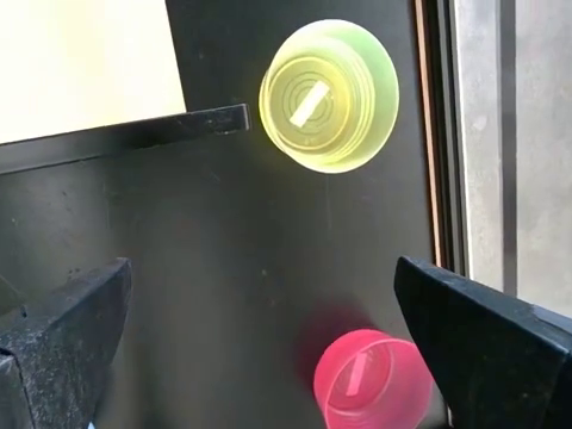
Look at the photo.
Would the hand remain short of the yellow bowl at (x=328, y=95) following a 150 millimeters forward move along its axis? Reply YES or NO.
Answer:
YES
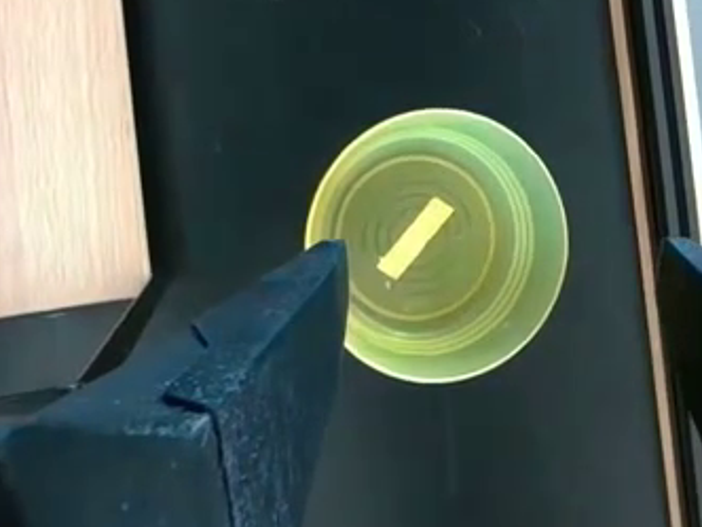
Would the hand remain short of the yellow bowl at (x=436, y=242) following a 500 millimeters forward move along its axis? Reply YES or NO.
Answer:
NO
